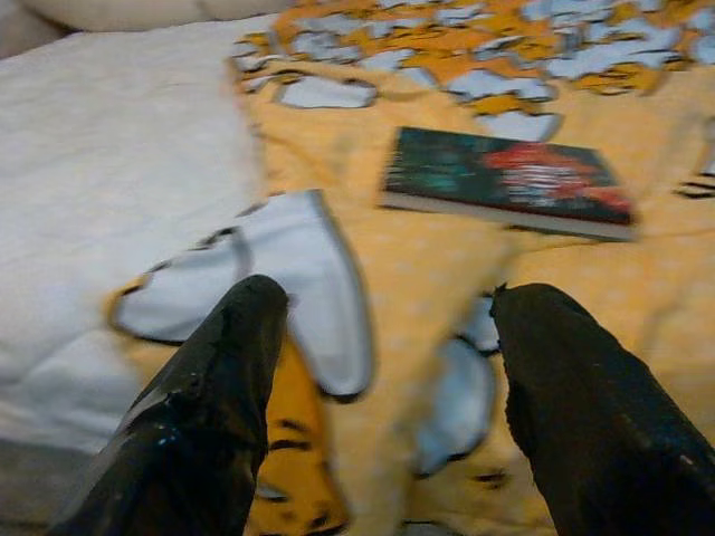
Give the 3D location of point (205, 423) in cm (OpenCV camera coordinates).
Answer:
(-2.0, 2.2, 6.2)

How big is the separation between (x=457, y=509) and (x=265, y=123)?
0.428 meters

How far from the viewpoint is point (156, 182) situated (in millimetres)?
523

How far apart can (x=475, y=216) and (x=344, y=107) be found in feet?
0.793

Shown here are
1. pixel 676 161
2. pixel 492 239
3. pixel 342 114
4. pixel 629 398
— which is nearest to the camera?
pixel 629 398

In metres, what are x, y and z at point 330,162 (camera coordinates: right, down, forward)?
(-0.022, -0.100, 0.428)

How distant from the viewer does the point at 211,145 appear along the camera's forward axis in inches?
23.18

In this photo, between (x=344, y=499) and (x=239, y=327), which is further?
(x=344, y=499)

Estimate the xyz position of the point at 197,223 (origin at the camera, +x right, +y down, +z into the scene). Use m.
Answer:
(-0.156, -0.043, 0.449)

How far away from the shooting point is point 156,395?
6.2cm

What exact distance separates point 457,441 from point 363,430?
0.229 feet

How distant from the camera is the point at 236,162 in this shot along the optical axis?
54.1 centimetres

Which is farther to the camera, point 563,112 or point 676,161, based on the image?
point 563,112

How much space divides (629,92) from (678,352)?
0.389 meters

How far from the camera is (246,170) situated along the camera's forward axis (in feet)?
1.716

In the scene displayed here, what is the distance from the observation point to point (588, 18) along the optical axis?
80.8cm

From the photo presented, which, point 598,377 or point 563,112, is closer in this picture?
point 598,377

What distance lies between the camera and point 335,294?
294mm

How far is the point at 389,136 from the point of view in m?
0.469

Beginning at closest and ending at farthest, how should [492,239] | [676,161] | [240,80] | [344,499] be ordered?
1. [344,499]
2. [492,239]
3. [676,161]
4. [240,80]

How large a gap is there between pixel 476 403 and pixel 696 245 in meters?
0.208

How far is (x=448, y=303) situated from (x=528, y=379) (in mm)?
207

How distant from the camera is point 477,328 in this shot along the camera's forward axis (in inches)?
11.80
